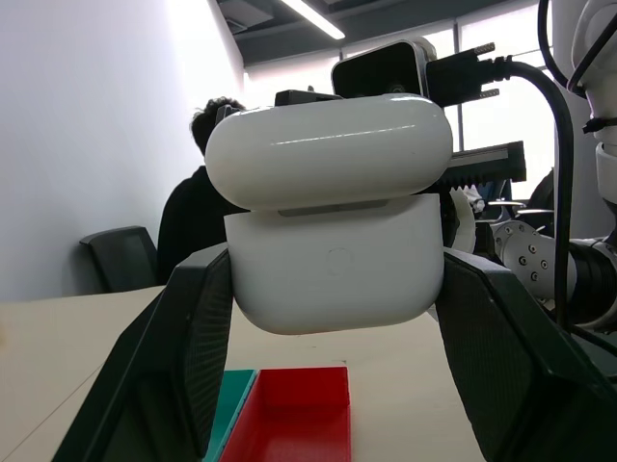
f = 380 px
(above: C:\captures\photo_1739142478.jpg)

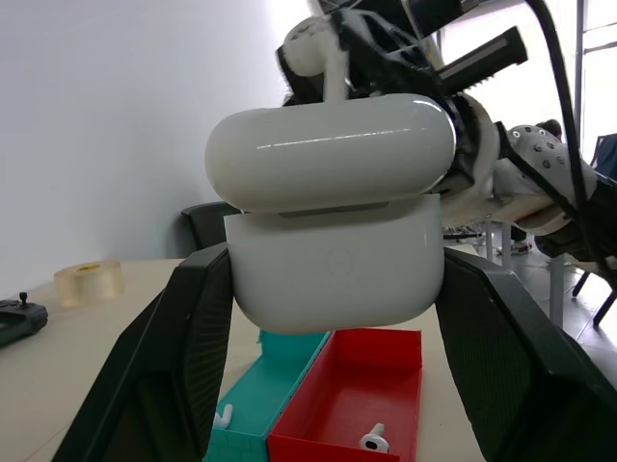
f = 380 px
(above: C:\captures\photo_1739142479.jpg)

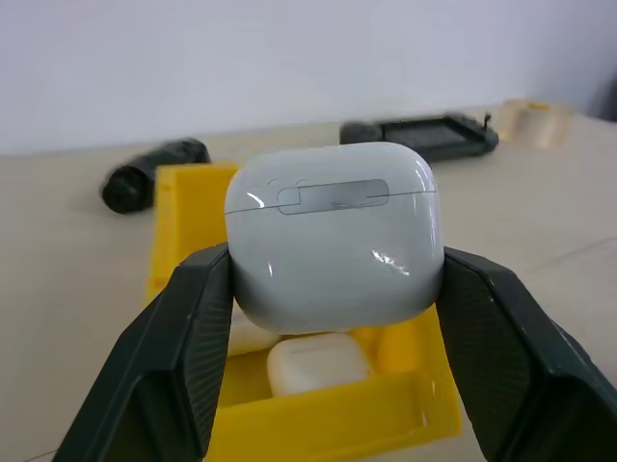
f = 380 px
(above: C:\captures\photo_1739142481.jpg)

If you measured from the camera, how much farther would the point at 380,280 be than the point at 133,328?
2.5 centimeters
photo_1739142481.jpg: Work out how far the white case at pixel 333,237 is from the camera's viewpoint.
9.0 centimeters
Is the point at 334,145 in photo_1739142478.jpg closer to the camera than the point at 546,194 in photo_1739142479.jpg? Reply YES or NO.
YES
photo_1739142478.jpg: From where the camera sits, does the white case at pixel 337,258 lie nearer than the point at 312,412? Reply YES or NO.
YES
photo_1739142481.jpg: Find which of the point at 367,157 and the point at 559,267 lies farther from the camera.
the point at 559,267
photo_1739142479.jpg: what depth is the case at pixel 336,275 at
8.7 centimeters
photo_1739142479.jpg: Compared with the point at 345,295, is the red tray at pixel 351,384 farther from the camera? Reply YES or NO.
YES
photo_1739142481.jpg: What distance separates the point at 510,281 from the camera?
7.2 centimeters
